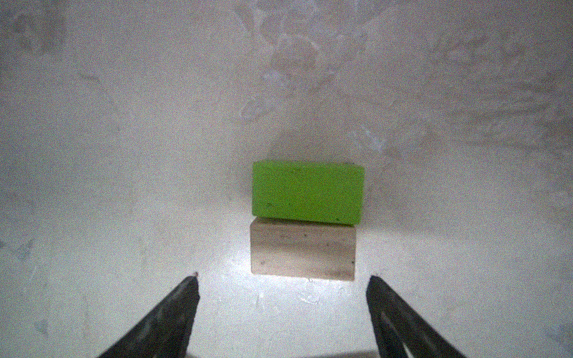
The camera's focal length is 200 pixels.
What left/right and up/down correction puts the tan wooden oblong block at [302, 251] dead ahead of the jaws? 0.5 inches to the right and 0.0 inches up
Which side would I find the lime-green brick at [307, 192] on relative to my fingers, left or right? right
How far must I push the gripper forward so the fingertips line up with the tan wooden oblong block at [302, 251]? 0.9 inches
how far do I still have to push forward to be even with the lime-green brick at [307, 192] 1.3 inches
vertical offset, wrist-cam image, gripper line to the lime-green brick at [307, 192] 1.2 inches up
